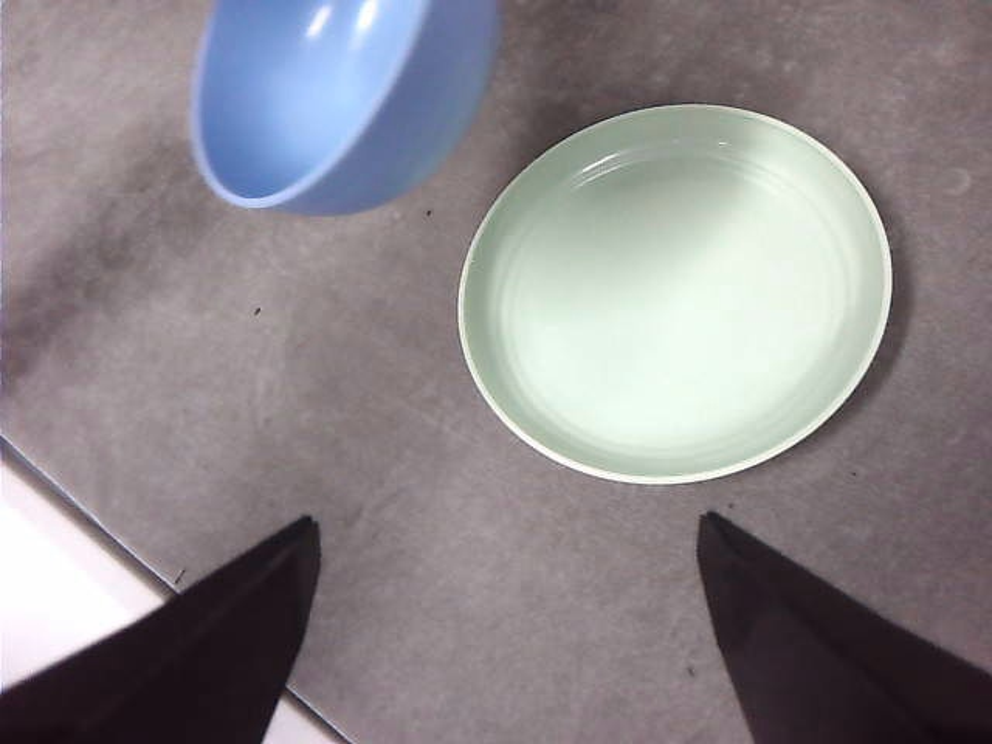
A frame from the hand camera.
Question: After spinning the image a half circle, would the blue bowl @ <332, 104> lie left or right of centre?
[a] right
[b] left
Answer: a

Question: Which half of the frame is the worse place to drop a tool that must not touch the part of the green plate @ <673, 298>, left or right?
[a] left
[b] right
Answer: b

Question: Compared with the right side of the image, does the left side show less or more of the blue bowl @ <332, 104>?
[a] more
[b] less
Answer: a

